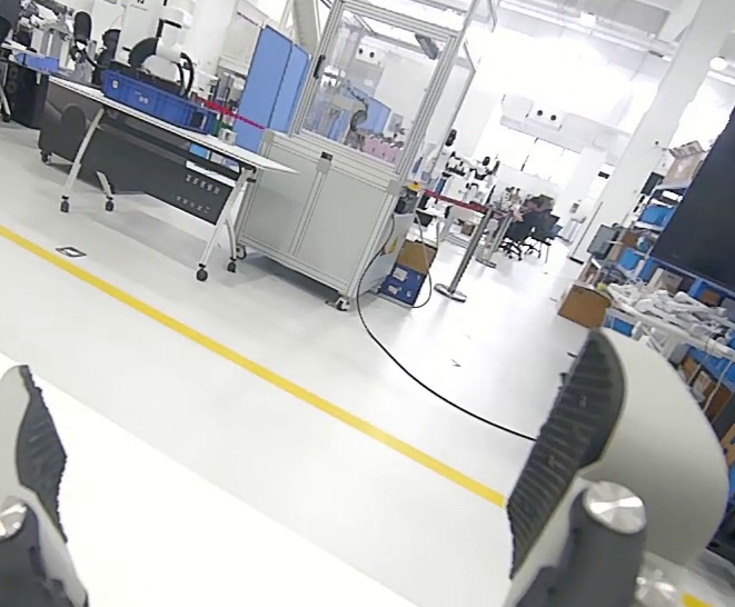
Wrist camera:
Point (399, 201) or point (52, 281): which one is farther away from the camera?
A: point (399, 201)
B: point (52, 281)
A
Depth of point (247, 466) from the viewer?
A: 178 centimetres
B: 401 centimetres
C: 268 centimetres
A
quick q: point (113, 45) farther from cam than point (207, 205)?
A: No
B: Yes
B
